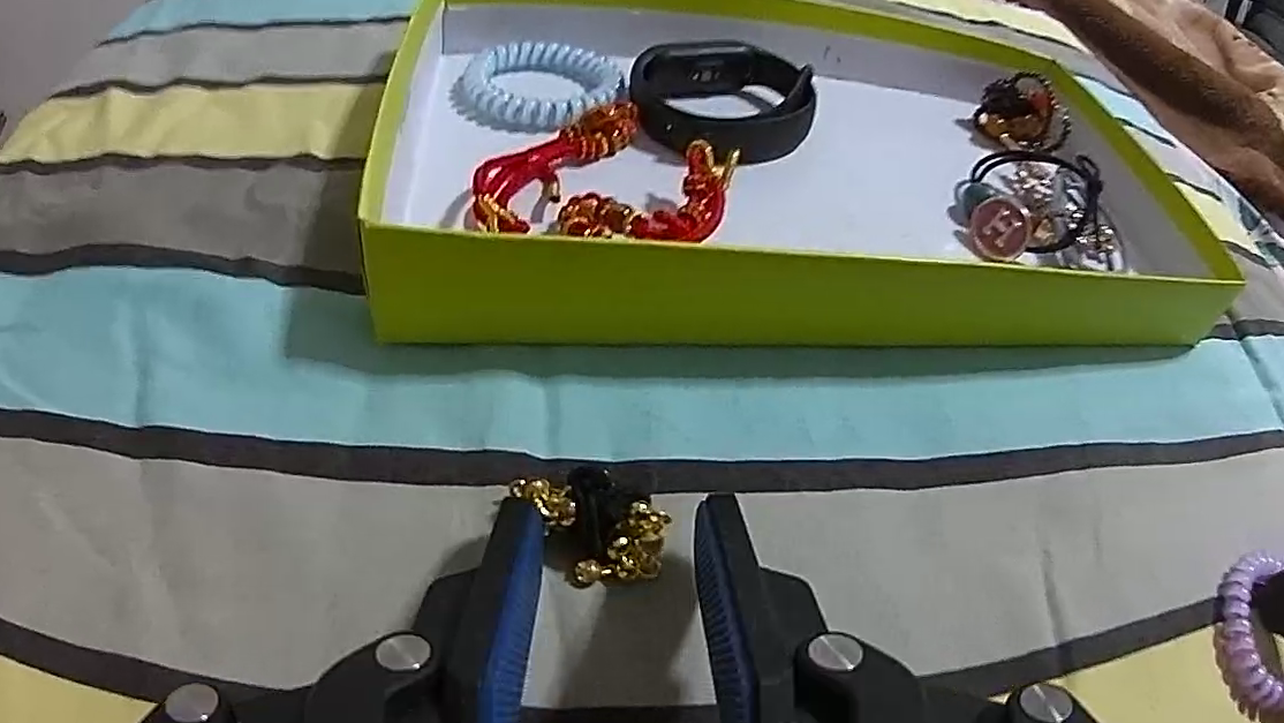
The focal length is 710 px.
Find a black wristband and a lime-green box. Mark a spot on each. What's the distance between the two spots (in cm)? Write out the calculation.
Black wristband: at (692, 69), depth ≈ 23.4 cm
Lime-green box: at (839, 204), depth ≈ 21.3 cm
Gap in the image plane ≈ 6.7 cm
Depth gap = 23.4 - 21.3 = 2.1 cm
Total distance = sqrt(gap in the image plane^2 + depth gap^2) = sqrt(6.7^2 + 2.1^2) = 7.0 cm
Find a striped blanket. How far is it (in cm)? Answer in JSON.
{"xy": [121, 449], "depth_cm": 12.7}
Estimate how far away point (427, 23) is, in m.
0.22
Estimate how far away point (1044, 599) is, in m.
0.13
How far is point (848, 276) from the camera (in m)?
0.15
